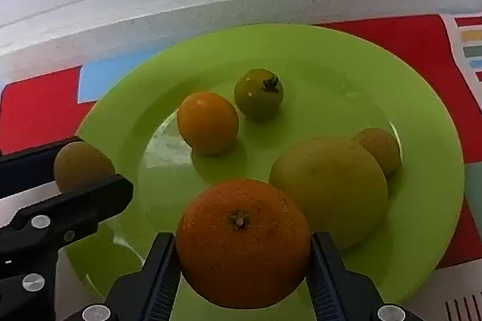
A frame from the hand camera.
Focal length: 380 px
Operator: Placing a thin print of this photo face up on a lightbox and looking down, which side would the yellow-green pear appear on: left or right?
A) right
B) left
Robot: A)
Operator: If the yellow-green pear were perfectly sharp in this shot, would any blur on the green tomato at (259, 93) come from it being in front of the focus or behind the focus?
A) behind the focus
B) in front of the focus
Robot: A)
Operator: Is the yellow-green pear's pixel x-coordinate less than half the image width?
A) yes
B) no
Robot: B)
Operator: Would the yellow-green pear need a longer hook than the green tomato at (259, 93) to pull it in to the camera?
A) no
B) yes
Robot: A)
